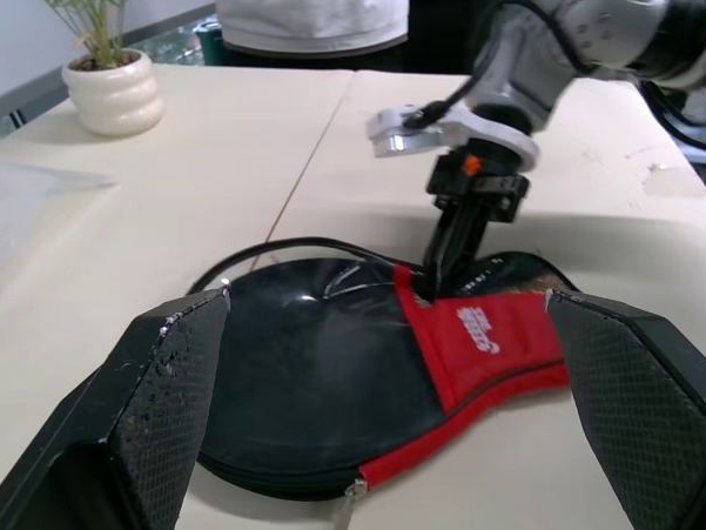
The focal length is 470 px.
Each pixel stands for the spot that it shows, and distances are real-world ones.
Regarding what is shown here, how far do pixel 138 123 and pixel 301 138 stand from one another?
0.652 ft

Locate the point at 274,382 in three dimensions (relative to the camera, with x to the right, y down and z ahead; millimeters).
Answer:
(-47, 69, 271)

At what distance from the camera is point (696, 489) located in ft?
0.196

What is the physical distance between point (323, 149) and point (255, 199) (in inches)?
4.53

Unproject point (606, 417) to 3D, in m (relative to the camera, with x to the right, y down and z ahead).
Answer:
(0.044, 0.027, 0.081)

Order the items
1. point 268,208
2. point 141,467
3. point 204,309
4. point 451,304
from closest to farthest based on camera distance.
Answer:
point 141,467
point 204,309
point 451,304
point 268,208

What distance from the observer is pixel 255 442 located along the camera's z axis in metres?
0.241

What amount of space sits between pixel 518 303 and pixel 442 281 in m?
0.051

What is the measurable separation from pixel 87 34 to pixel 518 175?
50.3 cm

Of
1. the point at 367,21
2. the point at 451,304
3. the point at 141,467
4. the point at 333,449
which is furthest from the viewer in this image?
the point at 367,21

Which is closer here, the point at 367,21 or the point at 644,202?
the point at 644,202

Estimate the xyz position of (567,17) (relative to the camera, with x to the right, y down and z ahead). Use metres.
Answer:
(0.127, -0.147, 0.274)

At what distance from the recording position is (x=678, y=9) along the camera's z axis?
0.263m

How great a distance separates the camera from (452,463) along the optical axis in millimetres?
238

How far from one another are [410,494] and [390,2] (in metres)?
0.890

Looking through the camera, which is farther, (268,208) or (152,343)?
(268,208)

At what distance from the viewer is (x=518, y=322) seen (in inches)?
11.40

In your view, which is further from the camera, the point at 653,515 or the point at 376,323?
the point at 376,323

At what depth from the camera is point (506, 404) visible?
0.264 m

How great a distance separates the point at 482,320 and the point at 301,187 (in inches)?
9.26

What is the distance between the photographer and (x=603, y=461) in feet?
0.270

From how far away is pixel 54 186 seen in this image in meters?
0.412

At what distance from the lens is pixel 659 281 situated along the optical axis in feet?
1.127
